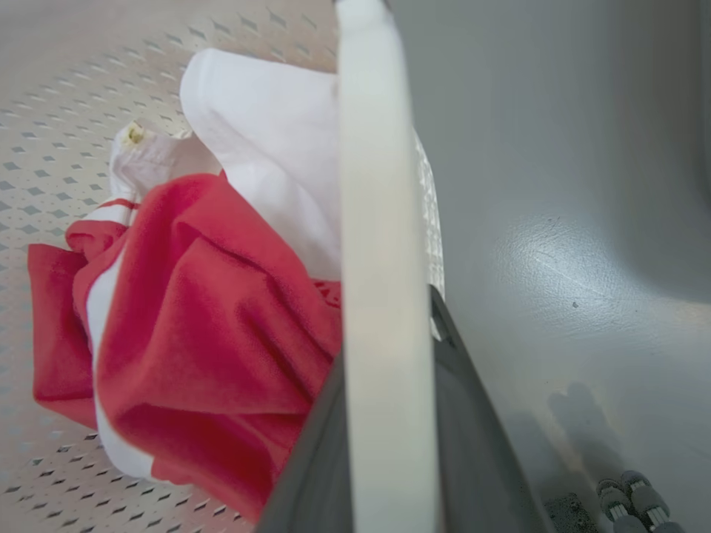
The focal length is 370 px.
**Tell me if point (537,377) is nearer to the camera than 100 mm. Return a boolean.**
false

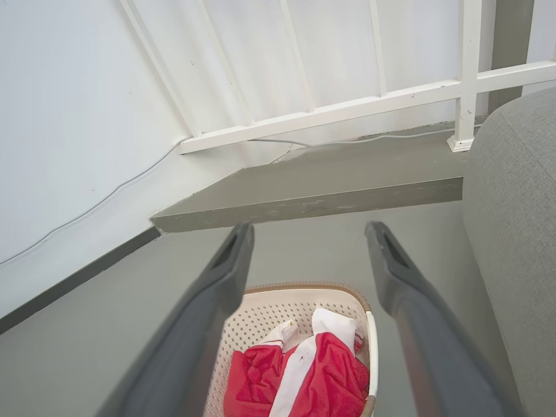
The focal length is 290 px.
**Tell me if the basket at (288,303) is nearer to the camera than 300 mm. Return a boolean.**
false

